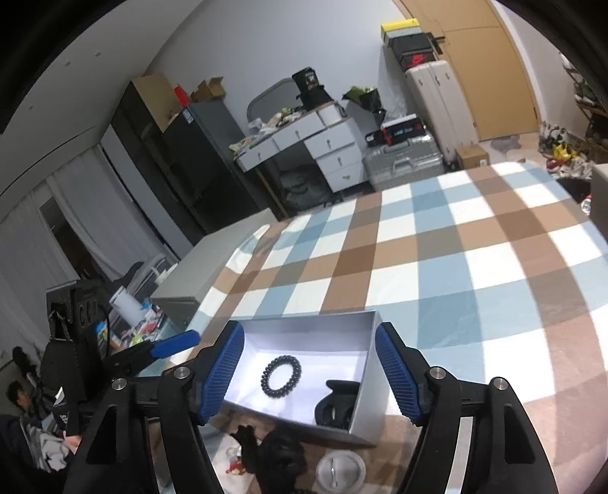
The spot at pixel 448,127 or the spot at pixel 136,266: which one is nearer the camera? -> The nearer one is the spot at pixel 448,127.
Which lies at the greater depth: the spot at pixel 245,350 or the spot at pixel 112,273? -> Probably the spot at pixel 112,273.
Please estimate how far the spot at pixel 245,350 lies from the spot at pixel 127,308. Give it in cm. -> About 111.0 cm apart.
depth of the spot at pixel 127,308
Give it in cm. -> Approximately 94.4 cm.
Tell me how far into the scene the spot at pixel 320,356 sits, measured from the camera. Give it in cm. -> About 24.1 cm from the camera.
What's the distance to the spot at pixel 269,196 from the camera position (cm)? -> Approximately 211.6 cm.
How far is it from the spot at pixel 112,273 over to the spot at pixel 136,266 (cm)? -> 113.4 cm
